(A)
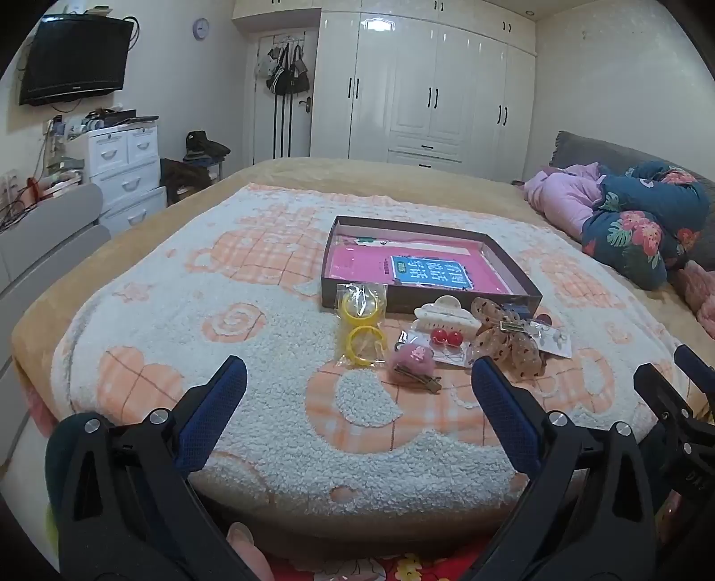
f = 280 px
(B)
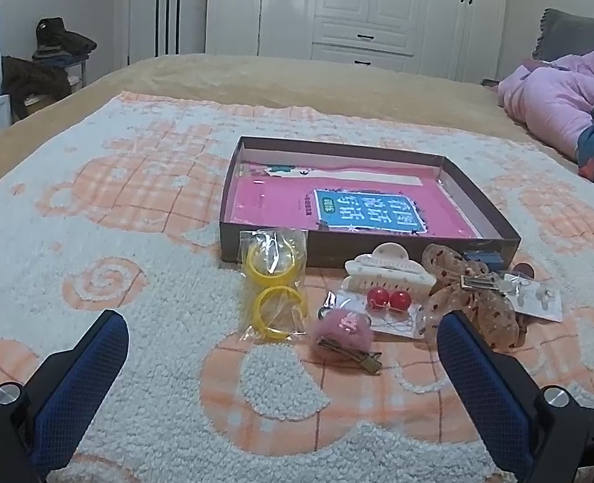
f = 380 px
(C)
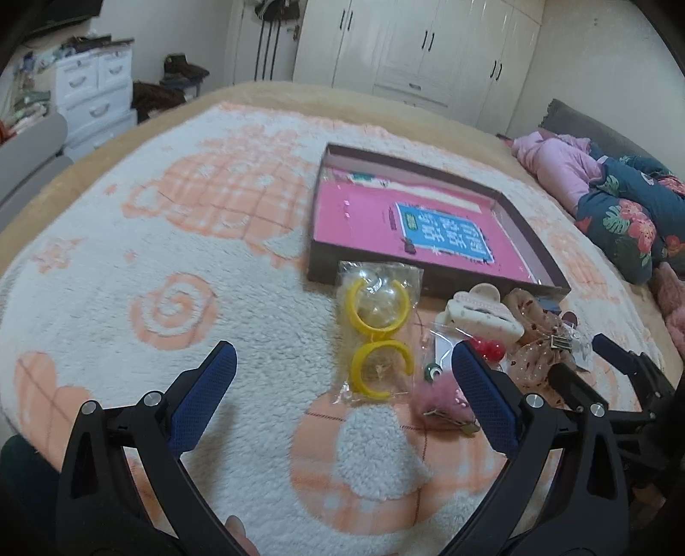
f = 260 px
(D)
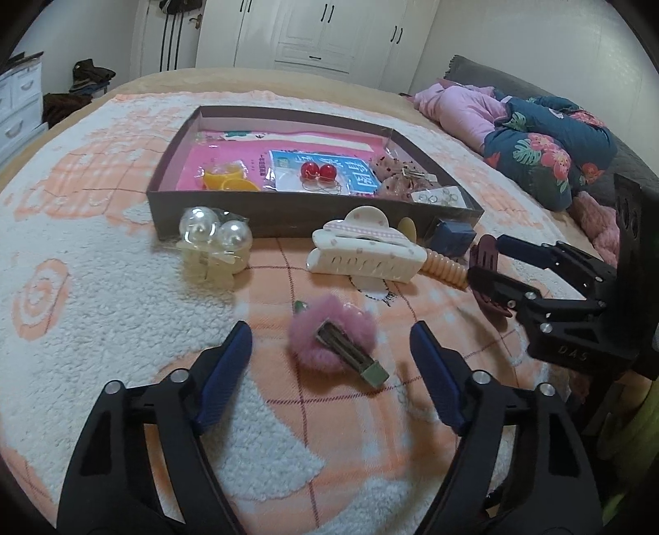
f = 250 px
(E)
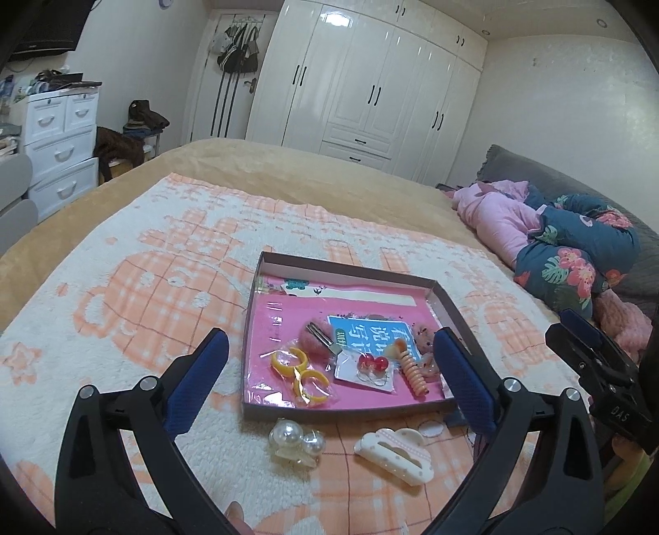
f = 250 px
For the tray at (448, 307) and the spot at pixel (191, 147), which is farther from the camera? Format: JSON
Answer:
{"estimate": "spot at pixel (191, 147)"}
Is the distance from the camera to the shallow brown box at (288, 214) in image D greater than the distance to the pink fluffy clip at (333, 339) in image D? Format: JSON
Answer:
{"estimate": true}
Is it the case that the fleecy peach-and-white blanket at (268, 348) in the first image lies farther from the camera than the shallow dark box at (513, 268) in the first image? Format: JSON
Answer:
{"estimate": false}
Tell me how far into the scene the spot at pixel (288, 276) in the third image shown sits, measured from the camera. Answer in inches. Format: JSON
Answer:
{"estimate_in": 8.0}
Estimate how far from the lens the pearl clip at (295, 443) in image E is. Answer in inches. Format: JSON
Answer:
{"estimate_in": 6.1}
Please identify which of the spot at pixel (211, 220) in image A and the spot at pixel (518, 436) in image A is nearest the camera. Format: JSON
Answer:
{"estimate": "spot at pixel (518, 436) in image A"}
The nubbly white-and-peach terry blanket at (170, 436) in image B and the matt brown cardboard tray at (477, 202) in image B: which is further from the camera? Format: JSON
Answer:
{"estimate": "matt brown cardboard tray"}
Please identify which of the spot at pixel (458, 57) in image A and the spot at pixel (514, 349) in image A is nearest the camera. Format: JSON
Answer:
{"estimate": "spot at pixel (514, 349) in image A"}
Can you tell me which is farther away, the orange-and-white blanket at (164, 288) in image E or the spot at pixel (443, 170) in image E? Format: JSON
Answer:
{"estimate": "spot at pixel (443, 170) in image E"}
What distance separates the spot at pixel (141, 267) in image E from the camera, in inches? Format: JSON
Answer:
{"estimate_in": 11.4}
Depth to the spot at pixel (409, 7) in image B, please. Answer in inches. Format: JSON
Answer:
{"estimate_in": 93.9}
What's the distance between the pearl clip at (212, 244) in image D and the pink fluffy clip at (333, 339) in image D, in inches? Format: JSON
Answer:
{"estimate_in": 3.1}
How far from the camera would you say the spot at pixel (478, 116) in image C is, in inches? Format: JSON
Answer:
{"estimate_in": 86.9}
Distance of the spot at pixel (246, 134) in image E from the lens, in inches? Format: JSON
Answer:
{"estimate_in": 90.9}
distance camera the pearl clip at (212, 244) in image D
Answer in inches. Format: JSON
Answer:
{"estimate_in": 4.8}
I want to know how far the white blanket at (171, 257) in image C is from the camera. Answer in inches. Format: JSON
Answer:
{"estimate_in": 7.3}
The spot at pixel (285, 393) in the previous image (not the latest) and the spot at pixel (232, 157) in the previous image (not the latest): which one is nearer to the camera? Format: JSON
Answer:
{"estimate": "spot at pixel (285, 393) in the previous image (not the latest)"}
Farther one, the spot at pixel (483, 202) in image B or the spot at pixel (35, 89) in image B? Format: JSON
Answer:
{"estimate": "spot at pixel (35, 89) in image B"}
